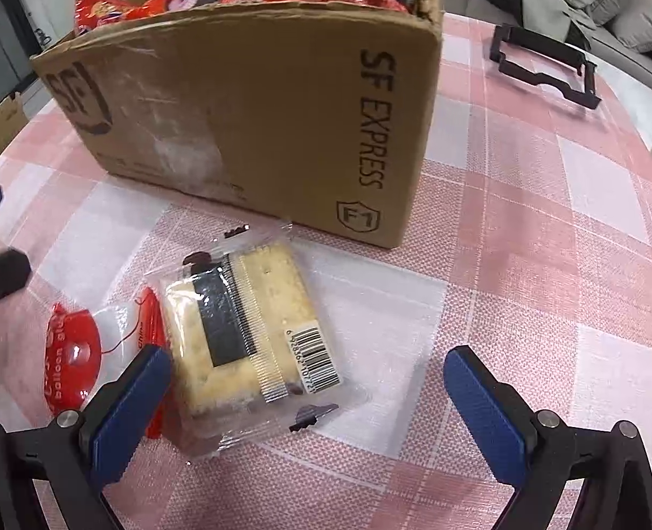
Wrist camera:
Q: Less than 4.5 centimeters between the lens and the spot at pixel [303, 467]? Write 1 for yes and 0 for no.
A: 0
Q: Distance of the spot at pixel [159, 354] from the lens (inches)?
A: 3.9 inches.
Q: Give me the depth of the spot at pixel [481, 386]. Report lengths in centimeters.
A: 8.3 centimeters.
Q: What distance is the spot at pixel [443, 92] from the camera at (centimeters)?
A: 21.0 centimeters.
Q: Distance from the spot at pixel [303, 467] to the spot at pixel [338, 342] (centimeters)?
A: 5.0 centimeters.
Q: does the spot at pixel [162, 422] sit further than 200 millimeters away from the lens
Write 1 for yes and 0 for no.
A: 0
